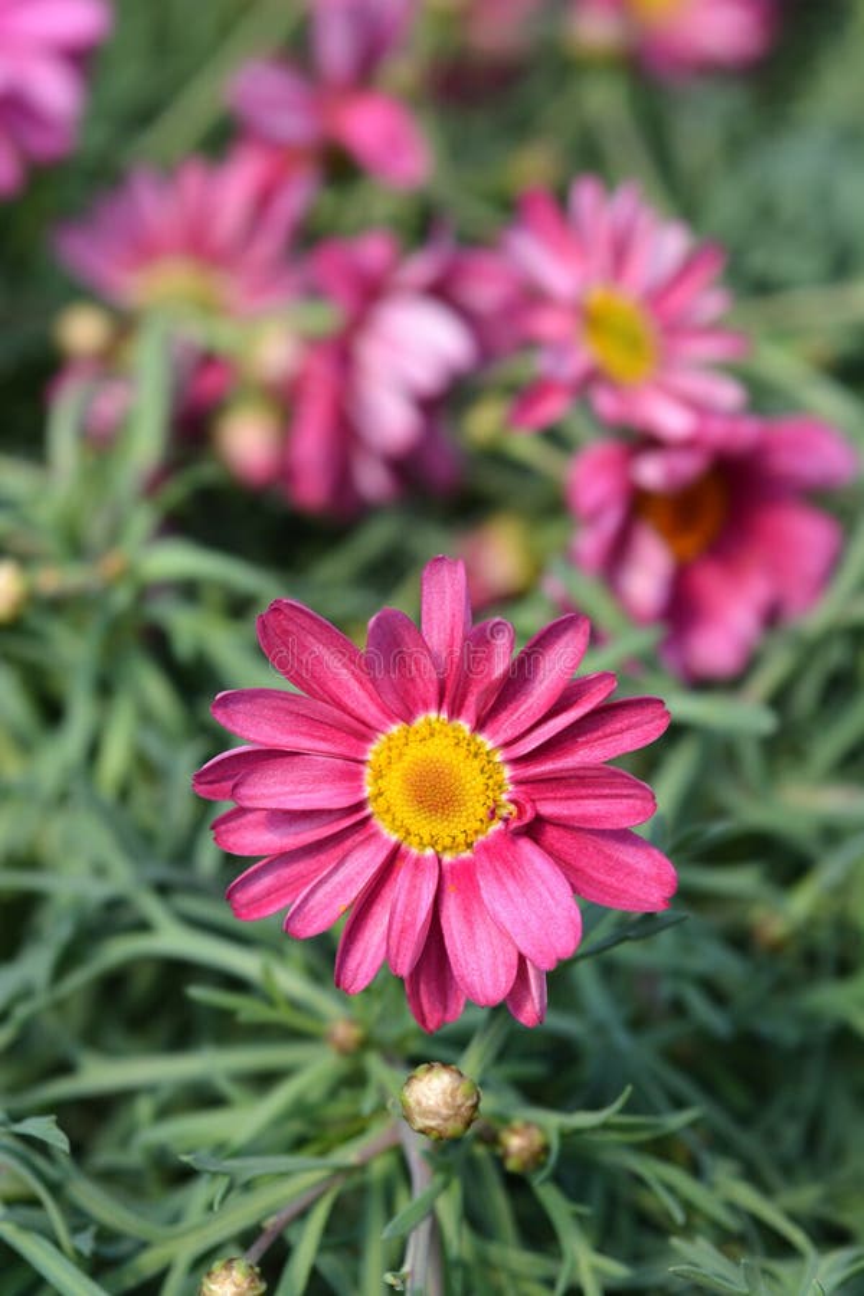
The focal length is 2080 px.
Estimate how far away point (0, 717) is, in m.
0.33
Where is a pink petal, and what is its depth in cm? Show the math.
Pixel: (598, 738)
Edge pixels: (514, 774), (666, 709)
Span in pixels = sqrt((666 - 514)**2 + (774 - 709)**2) = 165 px
Physical span ~ 1.8 cm
Distance from the camera = focal length * physical span / span in pixels = 2080 * 1.8 / 165 = 22.7 cm
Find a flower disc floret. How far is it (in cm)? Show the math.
Pixel: (435, 785)
Edge pixels: (373, 748), (497, 822)
Span in pixels = sqrt((497 - 373)**2 + (822 - 748)**2) = 144 px
Physical span ~ 1.7 cm
Distance from the camera = focal length * physical span / span in pixels = 2080 * 1.7 / 144 = 24.6 cm
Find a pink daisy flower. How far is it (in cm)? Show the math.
Pixel: (437, 799)
Edge pixels: (216, 704), (670, 894)
Span in pixels = sqrt((670 - 216)**2 + (894 - 704)**2) = 492 px
Physical span ~ 5.5 cm
Distance from the camera = focal length * physical span / span in pixels = 2080 * 5.5 / 492 = 23.3 cm
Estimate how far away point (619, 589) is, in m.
0.33
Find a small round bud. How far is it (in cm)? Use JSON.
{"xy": [439, 1100], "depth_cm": 22.6}
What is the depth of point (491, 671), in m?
0.23
